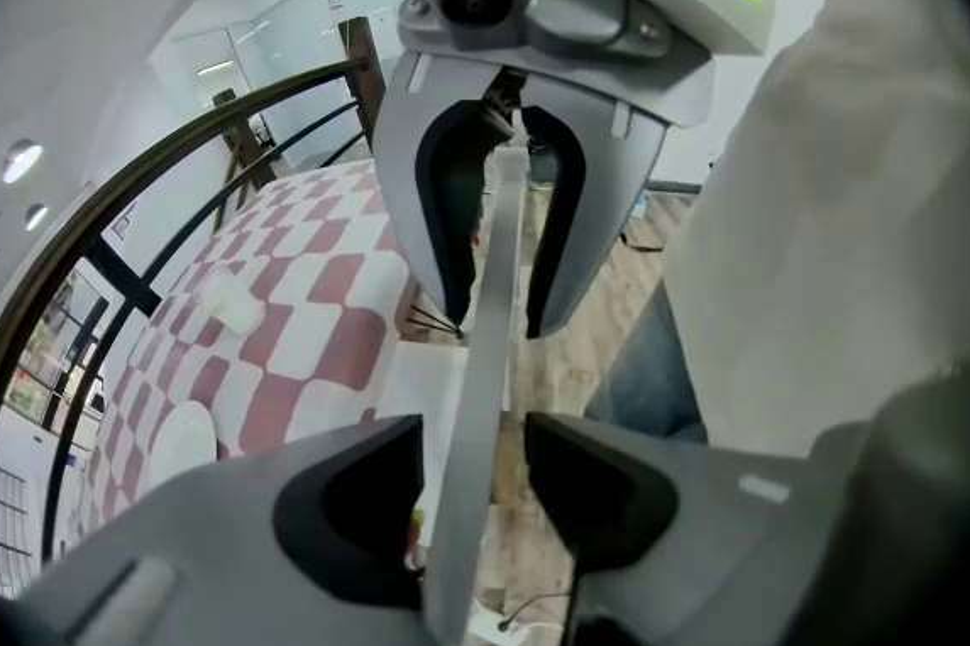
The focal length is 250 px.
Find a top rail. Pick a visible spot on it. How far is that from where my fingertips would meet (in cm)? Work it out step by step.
Where the fingertips would meet: pixel (488, 405), depth ≈ 11.0 cm
Top rail: pixel (479, 349), depth ≈ 9.8 cm
Ahead = object depth − fingertip depth = 9.8 − 11.0 = -1.2 cm
Right of the fingertips ≈ -0.4 cm
Down from the fingertips ≈ -3.0 cm
Total distance = √(ahead² + right² + down²) = √((-1.2)² + (-0.4)² + (-3.0)²) = 3.3 cm
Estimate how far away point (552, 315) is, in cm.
11.4
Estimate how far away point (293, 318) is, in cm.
26.3
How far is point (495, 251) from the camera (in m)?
0.117
